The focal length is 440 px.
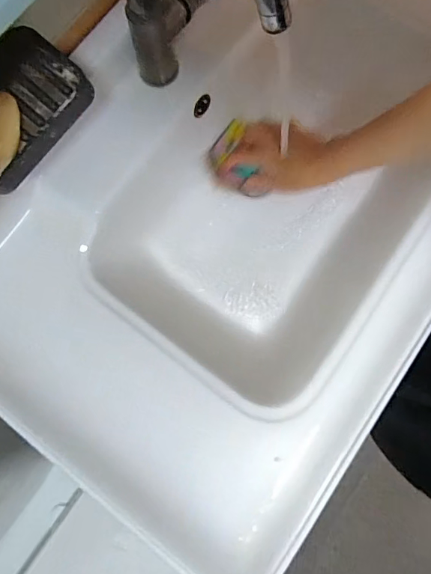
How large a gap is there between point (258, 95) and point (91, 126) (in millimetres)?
264

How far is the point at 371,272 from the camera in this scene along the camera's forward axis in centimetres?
58.0

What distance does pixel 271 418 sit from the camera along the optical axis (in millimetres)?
493

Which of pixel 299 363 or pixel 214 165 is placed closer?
pixel 299 363

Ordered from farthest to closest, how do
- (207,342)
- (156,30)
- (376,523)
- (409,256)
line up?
(376,523)
(207,342)
(409,256)
(156,30)

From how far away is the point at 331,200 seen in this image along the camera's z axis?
0.61 meters

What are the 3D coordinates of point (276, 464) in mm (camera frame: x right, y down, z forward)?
(66, 176, 485)

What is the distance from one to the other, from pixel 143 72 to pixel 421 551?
4.342 ft

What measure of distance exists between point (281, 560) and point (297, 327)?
0.787 feet

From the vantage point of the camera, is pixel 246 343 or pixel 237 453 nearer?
pixel 237 453

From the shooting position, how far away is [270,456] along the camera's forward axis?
490 millimetres

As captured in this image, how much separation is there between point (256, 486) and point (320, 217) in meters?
0.35

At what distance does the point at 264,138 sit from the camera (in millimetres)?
573

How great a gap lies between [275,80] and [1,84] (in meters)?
0.40

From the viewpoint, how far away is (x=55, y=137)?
0.38 metres

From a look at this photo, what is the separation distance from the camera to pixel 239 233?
25.07 inches

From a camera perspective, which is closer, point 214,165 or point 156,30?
point 156,30

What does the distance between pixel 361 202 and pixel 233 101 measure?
0.24 m

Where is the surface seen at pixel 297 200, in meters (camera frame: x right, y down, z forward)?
(0.123, -0.133, 0.624)

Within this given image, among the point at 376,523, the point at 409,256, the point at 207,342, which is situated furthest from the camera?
the point at 376,523

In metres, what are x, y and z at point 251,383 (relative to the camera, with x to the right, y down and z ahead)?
(0.043, 0.102, 0.516)

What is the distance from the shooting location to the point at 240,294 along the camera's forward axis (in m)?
0.62

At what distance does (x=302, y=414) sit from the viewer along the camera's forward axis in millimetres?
487
